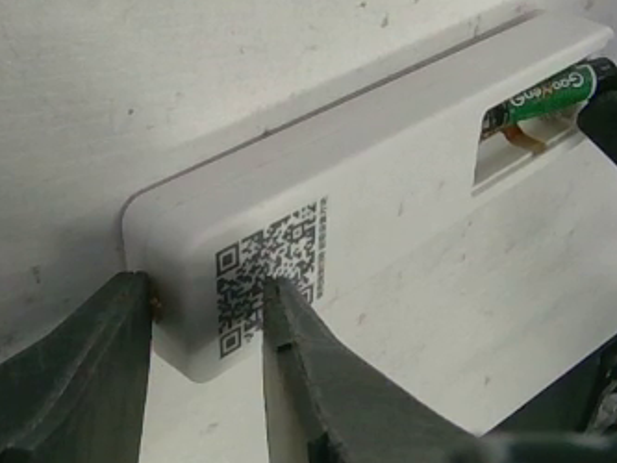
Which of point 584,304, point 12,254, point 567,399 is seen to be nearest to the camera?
point 12,254

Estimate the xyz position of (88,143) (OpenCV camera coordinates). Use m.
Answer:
(-0.038, -0.015, 0.134)

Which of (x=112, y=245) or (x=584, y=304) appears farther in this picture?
(x=584, y=304)

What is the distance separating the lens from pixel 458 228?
0.842 ft

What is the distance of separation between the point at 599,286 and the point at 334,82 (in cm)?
26.7

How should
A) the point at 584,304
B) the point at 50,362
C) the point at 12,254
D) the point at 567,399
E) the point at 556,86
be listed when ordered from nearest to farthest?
the point at 50,362, the point at 12,254, the point at 556,86, the point at 584,304, the point at 567,399

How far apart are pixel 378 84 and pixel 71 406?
126 mm

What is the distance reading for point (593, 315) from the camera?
41.5cm

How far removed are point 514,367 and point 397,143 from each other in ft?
0.703

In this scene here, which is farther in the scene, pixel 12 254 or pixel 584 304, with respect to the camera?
pixel 584 304

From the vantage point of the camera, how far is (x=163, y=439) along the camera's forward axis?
18.8cm

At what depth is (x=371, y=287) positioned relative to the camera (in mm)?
230

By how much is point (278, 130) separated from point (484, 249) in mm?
129

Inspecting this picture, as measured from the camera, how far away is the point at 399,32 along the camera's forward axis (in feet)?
0.614

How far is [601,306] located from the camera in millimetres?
416

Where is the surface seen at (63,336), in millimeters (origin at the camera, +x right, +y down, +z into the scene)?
(-33, 14, 106)

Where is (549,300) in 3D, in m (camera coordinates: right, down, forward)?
(0.102, 0.029, 0.354)

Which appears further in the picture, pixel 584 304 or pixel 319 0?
pixel 584 304

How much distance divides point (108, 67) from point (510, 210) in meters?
0.182

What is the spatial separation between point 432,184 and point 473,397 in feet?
0.570

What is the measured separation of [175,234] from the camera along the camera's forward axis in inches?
5.39

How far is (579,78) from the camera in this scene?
21.1 centimetres

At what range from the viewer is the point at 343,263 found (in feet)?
0.561
